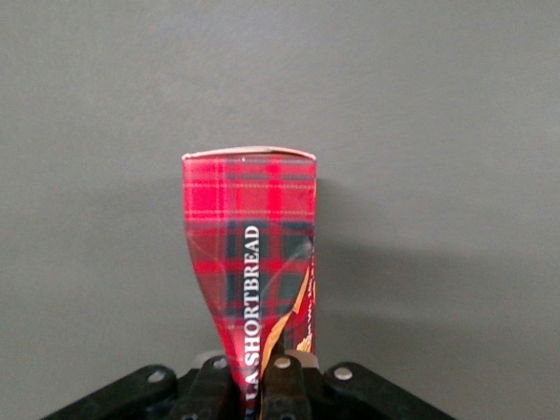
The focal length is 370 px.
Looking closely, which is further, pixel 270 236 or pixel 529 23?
pixel 529 23

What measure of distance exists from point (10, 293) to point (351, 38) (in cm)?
29.3

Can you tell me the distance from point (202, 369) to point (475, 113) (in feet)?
0.754

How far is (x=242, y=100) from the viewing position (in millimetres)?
245

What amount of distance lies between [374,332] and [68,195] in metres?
0.232

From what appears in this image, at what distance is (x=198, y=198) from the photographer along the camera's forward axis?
0.109 metres

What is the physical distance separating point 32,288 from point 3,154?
0.095 metres

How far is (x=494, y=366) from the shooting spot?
259mm

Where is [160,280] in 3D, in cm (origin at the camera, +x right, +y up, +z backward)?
(-8.4, -4.9, -25.9)

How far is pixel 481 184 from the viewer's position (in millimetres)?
247

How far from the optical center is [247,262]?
111mm

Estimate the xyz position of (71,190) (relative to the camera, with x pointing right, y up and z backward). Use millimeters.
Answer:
(-143, 13, -254)

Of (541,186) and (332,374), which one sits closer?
(332,374)

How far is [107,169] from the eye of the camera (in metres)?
0.252

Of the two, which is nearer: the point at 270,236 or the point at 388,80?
the point at 270,236

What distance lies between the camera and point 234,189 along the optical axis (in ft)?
0.361

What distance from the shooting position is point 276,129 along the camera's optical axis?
0.809ft

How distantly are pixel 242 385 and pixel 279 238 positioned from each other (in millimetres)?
46

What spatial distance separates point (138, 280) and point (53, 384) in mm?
101

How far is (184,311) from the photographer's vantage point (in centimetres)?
26.1

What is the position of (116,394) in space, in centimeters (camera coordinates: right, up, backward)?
(-4.5, -5.0, -10.1)
